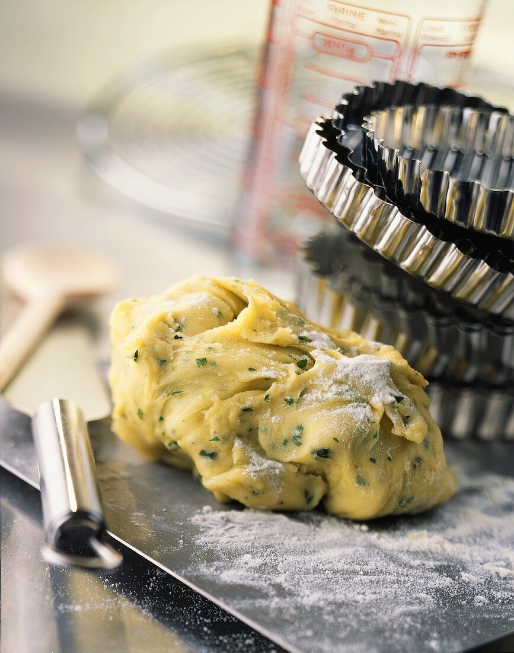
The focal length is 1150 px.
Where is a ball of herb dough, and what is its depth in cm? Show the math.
Pixel: (273, 405)
Edge pixels: (111, 337), (453, 478)
Span in pixels = √((453 - 111)² + (478 - 337)²) = 370 px
Actual span ≈ 16.0 cm
Distance = focal length × actual span / span in pixels = 1150 × 16.0 / 370 = 49.7 cm
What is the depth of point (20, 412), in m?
0.544
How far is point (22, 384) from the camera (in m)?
0.573
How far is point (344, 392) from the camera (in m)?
0.493
